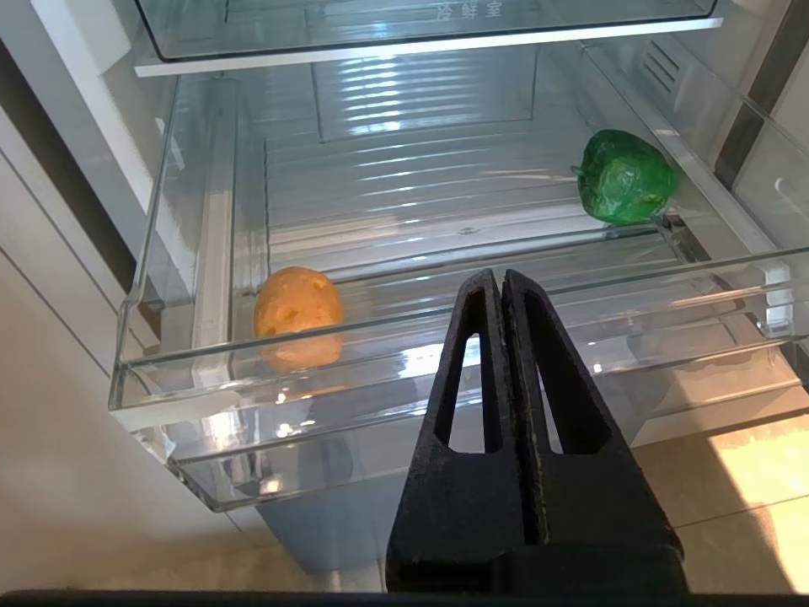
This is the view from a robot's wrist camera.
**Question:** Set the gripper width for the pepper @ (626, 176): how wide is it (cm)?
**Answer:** I'd put it at 8.7 cm.

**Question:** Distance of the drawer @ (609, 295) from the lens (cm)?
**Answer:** I'd say 29.4 cm.

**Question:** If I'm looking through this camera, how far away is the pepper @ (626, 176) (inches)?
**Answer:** Depth: 18.1 in.

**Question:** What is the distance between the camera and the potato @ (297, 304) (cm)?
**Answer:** 36.2 cm from the camera.

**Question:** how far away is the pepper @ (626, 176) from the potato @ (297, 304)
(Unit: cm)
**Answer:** I get 28.9 cm.

